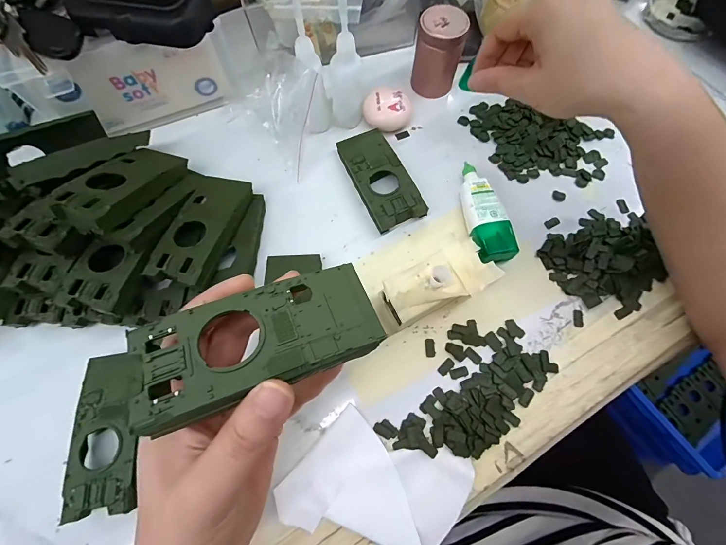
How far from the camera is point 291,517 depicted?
0.220 metres

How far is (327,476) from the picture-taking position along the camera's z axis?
0.224 m

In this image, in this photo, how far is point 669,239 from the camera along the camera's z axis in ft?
0.792

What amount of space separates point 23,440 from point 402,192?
14.09 inches

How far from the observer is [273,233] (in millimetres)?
293

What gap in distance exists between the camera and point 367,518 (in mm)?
220

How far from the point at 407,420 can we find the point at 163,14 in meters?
0.353

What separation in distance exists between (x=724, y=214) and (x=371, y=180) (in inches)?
9.75

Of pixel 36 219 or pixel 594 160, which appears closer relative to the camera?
pixel 36 219

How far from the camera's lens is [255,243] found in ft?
0.944

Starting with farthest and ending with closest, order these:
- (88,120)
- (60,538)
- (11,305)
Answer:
(88,120), (11,305), (60,538)

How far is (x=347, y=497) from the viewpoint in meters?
0.222

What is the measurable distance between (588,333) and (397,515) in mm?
201

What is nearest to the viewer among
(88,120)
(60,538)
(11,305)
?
(60,538)

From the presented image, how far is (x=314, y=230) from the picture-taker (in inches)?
11.76

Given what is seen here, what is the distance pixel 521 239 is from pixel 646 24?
1.092ft

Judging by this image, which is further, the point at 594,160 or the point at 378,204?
the point at 594,160

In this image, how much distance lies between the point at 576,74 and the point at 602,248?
14.7 centimetres

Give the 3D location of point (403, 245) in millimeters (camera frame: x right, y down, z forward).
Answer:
(36, -24, 295)

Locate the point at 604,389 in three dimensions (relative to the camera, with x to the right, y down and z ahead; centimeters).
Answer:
(18.5, 8.9, 25.2)

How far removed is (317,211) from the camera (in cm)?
30.6

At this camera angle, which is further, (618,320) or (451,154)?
(451,154)

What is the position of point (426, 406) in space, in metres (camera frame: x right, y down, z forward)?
(0.047, 0.101, 0.248)
